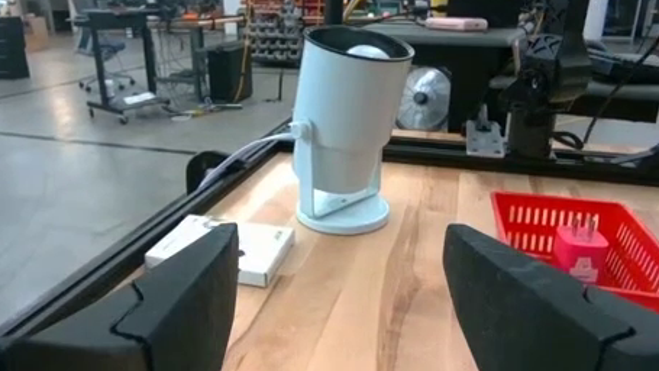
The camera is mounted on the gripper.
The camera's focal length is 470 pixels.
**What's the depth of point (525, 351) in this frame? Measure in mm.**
The depth is 79 mm.

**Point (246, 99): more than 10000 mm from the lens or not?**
no

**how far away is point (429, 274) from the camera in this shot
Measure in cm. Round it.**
Point (429, 274) sits about 42 cm away.

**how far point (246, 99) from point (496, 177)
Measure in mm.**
Roughly 4117 mm in a straight line.

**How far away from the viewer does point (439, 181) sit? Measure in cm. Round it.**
Point (439, 181) sits about 62 cm away.

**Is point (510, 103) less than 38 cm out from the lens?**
no

